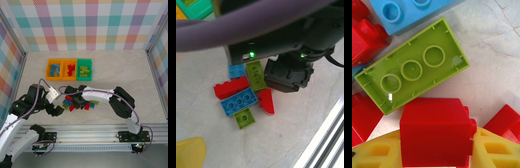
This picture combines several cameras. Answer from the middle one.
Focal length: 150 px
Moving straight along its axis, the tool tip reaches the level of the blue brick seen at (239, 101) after 17 cm.
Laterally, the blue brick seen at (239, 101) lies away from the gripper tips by 6 cm to the left.
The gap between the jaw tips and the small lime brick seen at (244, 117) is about 19 cm.
